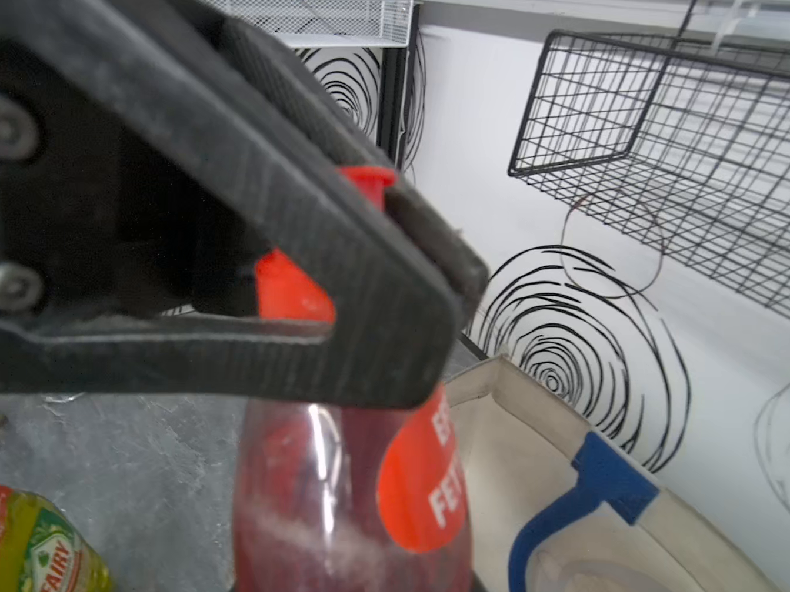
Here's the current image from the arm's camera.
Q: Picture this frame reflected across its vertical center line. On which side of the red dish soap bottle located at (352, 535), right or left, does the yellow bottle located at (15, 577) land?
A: right
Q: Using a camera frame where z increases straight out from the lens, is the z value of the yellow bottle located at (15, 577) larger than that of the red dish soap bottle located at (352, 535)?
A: yes
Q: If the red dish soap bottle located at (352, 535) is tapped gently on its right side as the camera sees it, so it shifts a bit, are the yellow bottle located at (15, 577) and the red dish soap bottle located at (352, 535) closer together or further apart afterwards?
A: closer together
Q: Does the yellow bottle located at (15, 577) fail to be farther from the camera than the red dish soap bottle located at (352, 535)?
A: no
